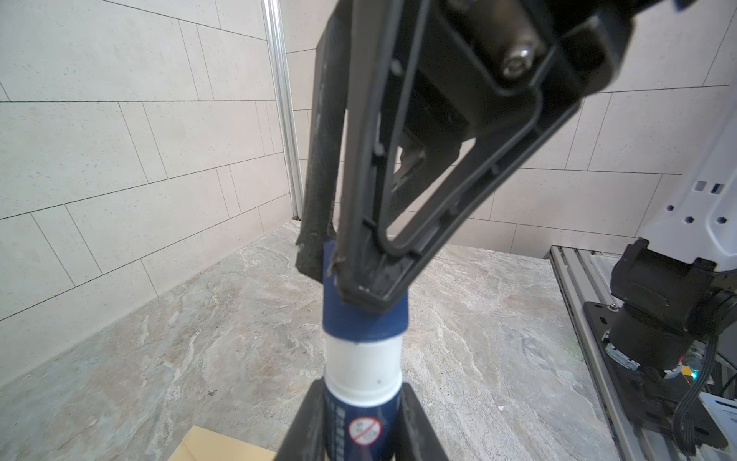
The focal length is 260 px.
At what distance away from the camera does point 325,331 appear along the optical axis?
0.077 m

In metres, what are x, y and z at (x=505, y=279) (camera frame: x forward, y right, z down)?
(0.509, 0.297, 0.064)

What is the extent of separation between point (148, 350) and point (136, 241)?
216mm

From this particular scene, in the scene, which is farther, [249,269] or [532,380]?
[249,269]

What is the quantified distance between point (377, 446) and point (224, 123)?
2.337 ft

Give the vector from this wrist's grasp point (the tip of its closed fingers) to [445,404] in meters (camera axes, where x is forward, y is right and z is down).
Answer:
(0.209, 0.106, 0.125)

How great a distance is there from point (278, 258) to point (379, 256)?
59.4 centimetres

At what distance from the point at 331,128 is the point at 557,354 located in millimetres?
434

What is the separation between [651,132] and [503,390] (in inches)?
20.95

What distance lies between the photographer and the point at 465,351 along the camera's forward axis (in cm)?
36.8

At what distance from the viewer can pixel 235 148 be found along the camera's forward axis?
65.6 centimetres

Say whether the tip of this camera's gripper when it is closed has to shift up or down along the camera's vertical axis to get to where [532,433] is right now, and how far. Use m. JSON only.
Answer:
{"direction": "down", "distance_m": 0.136}

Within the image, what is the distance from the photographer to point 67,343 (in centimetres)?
42.7

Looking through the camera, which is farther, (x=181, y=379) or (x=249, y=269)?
(x=249, y=269)

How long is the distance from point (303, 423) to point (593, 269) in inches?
26.09

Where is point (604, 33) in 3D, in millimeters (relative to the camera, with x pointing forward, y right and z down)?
(61, 59, -47)

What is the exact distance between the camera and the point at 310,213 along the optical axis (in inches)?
3.36

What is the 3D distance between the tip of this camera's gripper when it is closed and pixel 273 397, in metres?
0.280

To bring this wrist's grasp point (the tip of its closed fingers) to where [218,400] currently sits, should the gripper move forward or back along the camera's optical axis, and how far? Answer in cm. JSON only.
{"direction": "forward", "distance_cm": 22.8}

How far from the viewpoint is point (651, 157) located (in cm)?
48.3

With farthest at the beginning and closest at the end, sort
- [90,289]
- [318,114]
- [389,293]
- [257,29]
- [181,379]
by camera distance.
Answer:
1. [257,29]
2. [90,289]
3. [181,379]
4. [318,114]
5. [389,293]

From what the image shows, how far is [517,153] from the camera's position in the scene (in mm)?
70

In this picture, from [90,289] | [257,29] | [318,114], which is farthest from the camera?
[257,29]

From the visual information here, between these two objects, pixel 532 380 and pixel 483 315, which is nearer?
pixel 532 380

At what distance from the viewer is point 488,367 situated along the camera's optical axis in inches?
13.52

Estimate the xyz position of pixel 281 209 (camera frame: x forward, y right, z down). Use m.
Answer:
(0.834, -0.243, -0.106)

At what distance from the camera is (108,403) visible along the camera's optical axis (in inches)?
12.75
